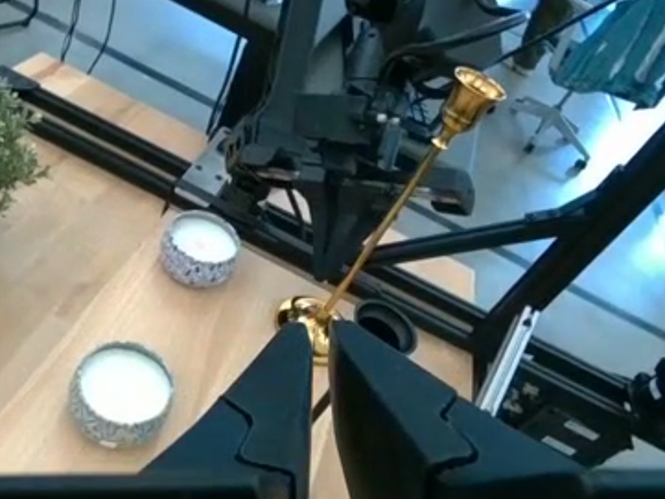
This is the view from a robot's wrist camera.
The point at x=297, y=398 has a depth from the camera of 7 cm.
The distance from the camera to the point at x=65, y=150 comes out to 74 cm.
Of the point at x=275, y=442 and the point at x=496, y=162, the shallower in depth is the point at x=275, y=442.
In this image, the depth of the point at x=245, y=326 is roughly 47 cm.
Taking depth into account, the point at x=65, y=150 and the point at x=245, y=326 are 44 cm apart.
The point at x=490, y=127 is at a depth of 376 cm.
